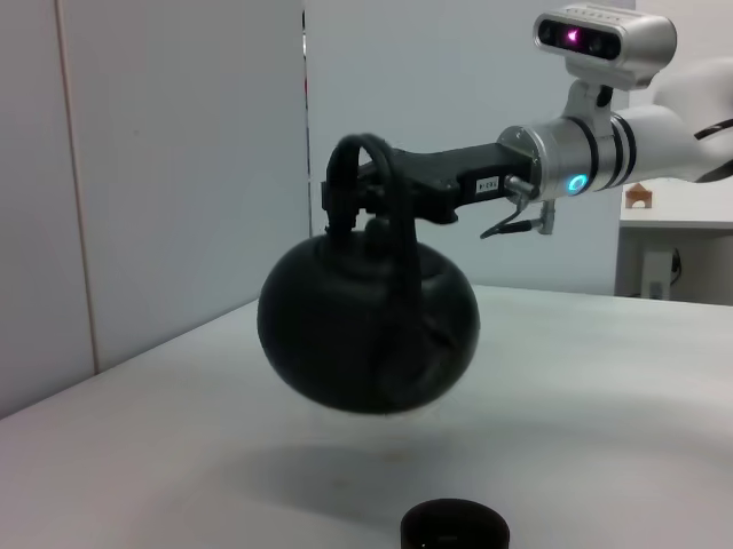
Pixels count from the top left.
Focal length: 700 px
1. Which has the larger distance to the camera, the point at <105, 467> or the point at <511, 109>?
the point at <511, 109>
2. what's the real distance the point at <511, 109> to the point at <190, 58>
approx. 14.5 inches
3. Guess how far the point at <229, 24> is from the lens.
approx. 29.7 inches
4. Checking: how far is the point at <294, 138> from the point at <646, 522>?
approx. 25.5 inches
